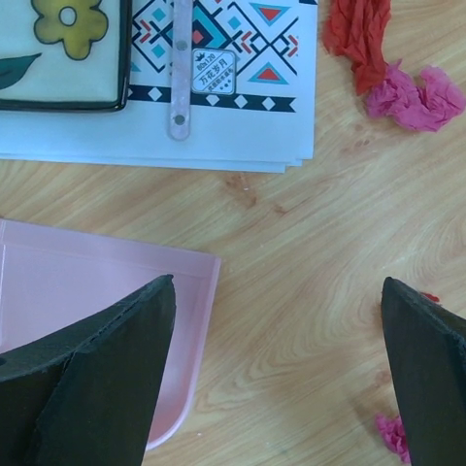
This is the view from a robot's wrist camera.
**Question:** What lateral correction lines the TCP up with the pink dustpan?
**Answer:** left: 14.8 centimetres

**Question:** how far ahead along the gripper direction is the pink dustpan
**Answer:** about 7.0 centimetres

